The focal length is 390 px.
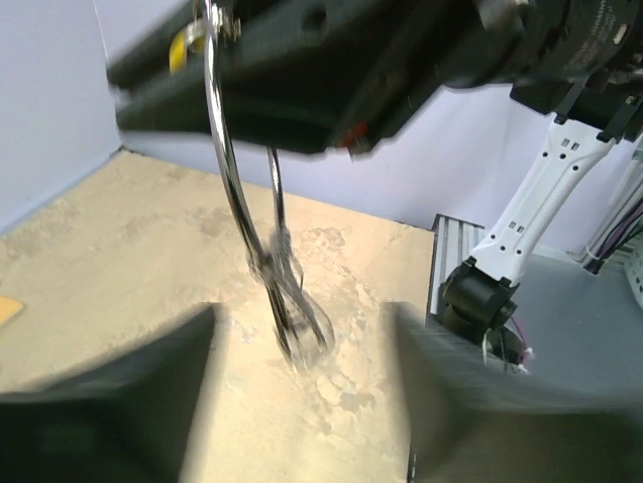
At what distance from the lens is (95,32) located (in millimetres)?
766

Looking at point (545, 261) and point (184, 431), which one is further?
point (545, 261)

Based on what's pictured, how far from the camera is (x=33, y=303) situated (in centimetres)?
56.0

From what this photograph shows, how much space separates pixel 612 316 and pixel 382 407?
0.454 metres

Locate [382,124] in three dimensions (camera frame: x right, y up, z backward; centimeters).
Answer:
(2.4, 4.5, -15.3)

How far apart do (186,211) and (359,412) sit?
19.15 inches

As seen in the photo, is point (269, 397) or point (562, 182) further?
point (269, 397)

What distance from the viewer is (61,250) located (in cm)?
64.3

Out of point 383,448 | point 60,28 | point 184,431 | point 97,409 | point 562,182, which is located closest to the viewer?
point 97,409

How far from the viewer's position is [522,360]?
56.8 cm

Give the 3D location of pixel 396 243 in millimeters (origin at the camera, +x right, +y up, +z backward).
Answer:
(143, -3, -752)

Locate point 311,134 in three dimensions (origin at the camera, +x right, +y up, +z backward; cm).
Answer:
(-0.4, 4.2, -15.7)

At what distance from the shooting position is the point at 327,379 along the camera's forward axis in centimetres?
52.3

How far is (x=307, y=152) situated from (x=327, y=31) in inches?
2.31

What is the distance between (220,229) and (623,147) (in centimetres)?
69.6

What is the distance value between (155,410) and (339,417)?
440 millimetres

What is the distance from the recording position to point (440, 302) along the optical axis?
637mm

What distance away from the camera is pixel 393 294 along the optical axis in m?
0.652

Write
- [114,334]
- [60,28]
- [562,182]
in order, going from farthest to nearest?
[60,28] → [114,334] → [562,182]

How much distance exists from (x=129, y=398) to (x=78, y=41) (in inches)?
34.64

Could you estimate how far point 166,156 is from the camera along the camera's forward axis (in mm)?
905

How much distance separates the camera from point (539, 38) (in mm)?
148

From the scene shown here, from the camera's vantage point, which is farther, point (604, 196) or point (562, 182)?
point (604, 196)
